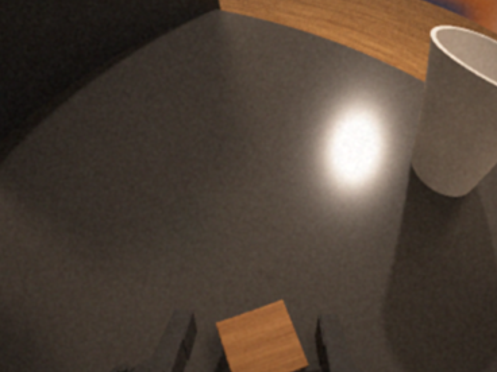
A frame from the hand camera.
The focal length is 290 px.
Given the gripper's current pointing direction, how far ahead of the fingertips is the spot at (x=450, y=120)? Around 2 inches to go.
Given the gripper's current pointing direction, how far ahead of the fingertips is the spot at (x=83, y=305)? Around 1 inch to go.
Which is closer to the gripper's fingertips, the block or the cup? The block.
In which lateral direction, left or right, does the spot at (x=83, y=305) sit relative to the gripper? Going by the photo, left.
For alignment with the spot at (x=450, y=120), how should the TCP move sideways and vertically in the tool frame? Approximately 5 inches right and 4 inches up.
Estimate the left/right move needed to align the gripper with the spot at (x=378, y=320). 3 inches right, roughly.
